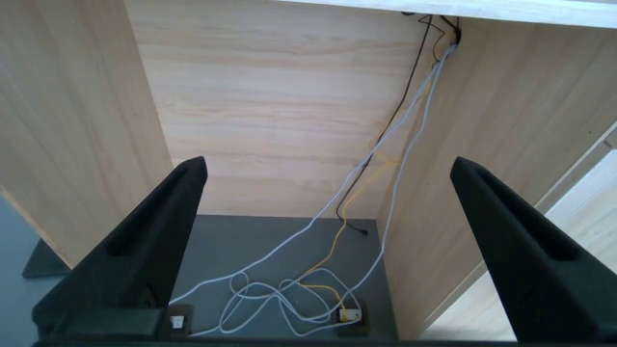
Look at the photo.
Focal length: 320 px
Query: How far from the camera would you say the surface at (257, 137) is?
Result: About 99.0 centimeters
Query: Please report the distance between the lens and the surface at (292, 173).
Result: About 110.7 centimeters
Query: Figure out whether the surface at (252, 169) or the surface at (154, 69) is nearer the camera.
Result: The surface at (154, 69)
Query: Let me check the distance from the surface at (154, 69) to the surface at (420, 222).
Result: About 82.4 centimeters
